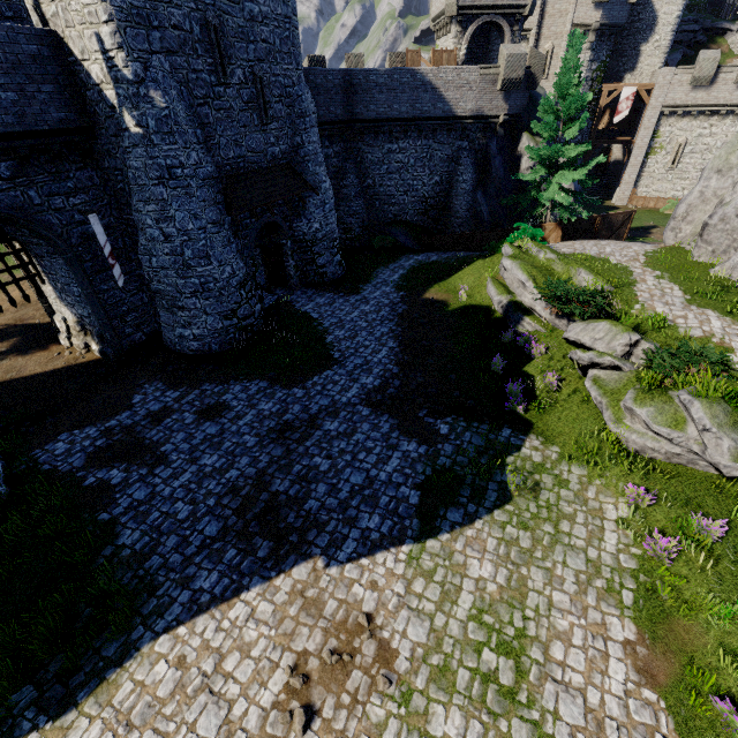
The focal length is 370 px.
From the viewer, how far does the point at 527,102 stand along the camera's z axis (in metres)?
26.3

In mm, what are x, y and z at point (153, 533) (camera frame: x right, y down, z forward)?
(-5569, 4255, 9555)

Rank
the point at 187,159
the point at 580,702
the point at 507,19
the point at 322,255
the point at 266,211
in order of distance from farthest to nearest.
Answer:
the point at 507,19 → the point at 322,255 → the point at 266,211 → the point at 187,159 → the point at 580,702

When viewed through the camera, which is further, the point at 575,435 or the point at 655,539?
the point at 575,435

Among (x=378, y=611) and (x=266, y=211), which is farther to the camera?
(x=266, y=211)

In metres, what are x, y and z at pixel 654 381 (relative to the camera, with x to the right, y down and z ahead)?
(8.05, 0.34, 10.41)

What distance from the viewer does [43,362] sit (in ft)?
55.2

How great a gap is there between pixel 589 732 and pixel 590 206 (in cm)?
4234

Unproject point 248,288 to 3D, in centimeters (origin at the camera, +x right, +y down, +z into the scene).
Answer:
(-558, -371, 1709)

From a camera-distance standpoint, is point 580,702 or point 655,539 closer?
point 580,702

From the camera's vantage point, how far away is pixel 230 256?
50.8 feet

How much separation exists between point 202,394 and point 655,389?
1487cm

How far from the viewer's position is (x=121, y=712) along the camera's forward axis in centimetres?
651

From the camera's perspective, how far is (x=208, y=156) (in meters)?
14.4

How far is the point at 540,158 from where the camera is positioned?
22.0m

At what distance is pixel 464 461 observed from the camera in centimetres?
1069

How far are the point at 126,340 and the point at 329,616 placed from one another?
1512 centimetres

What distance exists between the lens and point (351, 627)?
7.40 metres

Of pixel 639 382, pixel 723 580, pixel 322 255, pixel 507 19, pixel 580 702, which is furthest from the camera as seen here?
pixel 507 19

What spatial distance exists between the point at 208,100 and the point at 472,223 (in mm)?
19434

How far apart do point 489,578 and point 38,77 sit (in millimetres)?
19336

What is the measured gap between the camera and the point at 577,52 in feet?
64.3

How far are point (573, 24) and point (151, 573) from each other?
49515 millimetres
